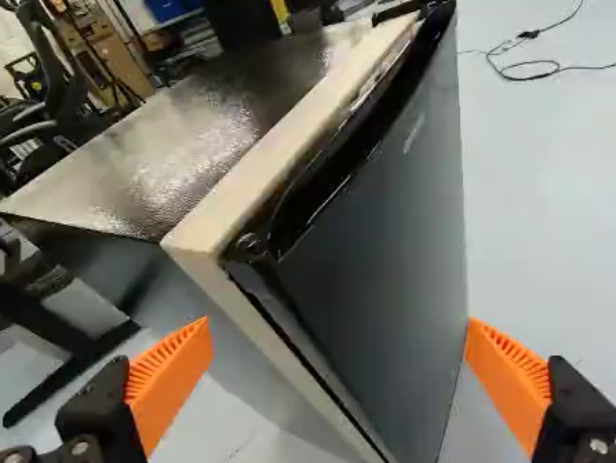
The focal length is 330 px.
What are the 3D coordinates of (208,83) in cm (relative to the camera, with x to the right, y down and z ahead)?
(-14.2, -21.4, 50.8)

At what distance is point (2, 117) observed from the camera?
1.971 metres

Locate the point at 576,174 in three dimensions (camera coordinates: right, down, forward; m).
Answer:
(1.060, -0.228, 1.205)

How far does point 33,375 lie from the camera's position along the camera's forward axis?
4.440ft

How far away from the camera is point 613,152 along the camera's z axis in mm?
1226

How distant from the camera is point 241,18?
3756 millimetres

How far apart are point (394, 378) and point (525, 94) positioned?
2029 millimetres

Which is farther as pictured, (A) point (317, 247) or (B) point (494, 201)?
(B) point (494, 201)

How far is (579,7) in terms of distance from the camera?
2504mm

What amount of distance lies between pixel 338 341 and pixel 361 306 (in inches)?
1.64

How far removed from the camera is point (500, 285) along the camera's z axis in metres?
0.950

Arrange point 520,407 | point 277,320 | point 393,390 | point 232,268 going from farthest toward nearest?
1. point 393,390
2. point 277,320
3. point 232,268
4. point 520,407

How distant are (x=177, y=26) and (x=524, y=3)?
3951 millimetres

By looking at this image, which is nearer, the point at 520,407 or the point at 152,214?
the point at 520,407

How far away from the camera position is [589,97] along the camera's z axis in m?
1.565

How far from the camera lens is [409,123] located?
0.325m

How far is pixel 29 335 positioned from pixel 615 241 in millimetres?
1959

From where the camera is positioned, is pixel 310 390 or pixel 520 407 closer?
pixel 520 407

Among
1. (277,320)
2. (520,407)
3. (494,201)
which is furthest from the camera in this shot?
(494,201)

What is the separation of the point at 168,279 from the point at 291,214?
0.121 meters

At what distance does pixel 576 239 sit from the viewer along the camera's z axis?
992 mm

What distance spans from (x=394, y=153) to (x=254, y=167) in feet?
0.437

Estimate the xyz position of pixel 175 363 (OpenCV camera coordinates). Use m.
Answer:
(-0.058, 0.058, 0.147)
